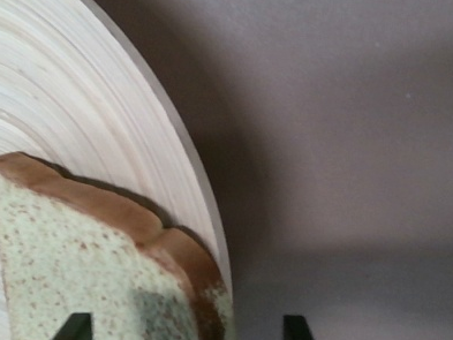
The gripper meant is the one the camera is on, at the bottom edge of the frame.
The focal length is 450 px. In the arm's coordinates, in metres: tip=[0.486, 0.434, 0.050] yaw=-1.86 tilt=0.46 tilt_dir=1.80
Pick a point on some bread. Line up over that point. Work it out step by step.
Bread: at (82, 249)
Where the gripper would land: (190, 333)
Error right in the picture ~ -0.058 m
Error up in the picture ~ 0.016 m
Picture right, in the arm's axes = (cos(yaw), sin(yaw)) = (cos(-1.86), sin(-1.86)) = (-0.285, -0.958)
Picture up, in the arm's axes = (-sin(yaw), cos(yaw)) = (0.958, -0.285)
Move = error right * picture right + error up * picture up = -0.058 * (-0.285, -0.958) + 0.016 * (0.958, -0.285) = (0.032, 0.051) m
Goal = tip + move = (0.486, 0.434) + (0.032, 0.051) = (0.518, 0.485) m
Length of the move = sqrt(0.032**2 + 0.051**2) = 0.060 m
Already lined up (within 0.02 m)? 0.060 >= 0.02, so no
